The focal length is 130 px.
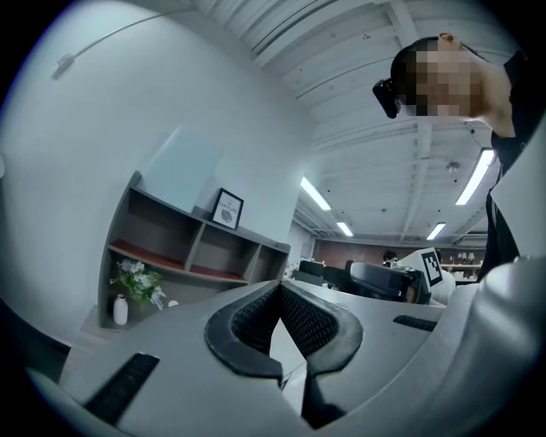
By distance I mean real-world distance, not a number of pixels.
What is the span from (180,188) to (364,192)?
120.42 inches

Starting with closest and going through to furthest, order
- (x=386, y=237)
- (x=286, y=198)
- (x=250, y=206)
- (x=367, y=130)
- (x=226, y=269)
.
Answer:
(x=226, y=269)
(x=250, y=206)
(x=286, y=198)
(x=367, y=130)
(x=386, y=237)

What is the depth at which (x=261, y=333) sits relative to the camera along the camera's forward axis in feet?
0.252

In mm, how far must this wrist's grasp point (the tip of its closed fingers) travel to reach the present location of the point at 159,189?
543

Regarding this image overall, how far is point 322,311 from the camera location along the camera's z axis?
0.206 ft

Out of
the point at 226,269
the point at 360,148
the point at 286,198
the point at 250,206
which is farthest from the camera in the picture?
the point at 360,148

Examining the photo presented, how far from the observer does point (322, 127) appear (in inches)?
57.79

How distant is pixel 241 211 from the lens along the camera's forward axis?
751mm

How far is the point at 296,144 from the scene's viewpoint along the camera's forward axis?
1139 millimetres

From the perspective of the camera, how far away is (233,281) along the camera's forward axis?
1.855 ft

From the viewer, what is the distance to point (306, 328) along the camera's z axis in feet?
0.231

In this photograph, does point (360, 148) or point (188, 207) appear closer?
point (188, 207)

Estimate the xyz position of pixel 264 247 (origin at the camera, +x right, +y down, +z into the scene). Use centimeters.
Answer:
(-7.8, 21.0, 87.0)

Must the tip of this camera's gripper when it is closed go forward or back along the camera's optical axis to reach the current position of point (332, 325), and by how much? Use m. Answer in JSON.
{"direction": "back", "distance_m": 0.057}

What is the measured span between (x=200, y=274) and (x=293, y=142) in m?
1.221

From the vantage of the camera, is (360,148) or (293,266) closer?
(360,148)

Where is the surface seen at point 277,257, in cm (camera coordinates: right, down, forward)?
(1.1, 28.7, 90.0)

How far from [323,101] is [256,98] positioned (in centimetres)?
86.2

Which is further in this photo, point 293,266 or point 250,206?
point 293,266

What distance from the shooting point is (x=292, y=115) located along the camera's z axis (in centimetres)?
110.1

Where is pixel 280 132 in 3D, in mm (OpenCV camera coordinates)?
(34, -721, 981)

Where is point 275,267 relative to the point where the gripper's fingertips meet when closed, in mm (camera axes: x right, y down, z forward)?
(-16, 303, 770)

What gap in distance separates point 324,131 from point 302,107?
0.468 m

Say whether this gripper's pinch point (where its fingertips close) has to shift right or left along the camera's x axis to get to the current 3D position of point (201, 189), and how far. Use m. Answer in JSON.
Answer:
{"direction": "left", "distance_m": 0.310}

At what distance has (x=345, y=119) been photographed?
4.056 ft

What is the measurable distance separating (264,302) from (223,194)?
0.653 meters

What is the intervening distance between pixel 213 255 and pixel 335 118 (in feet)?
6.212
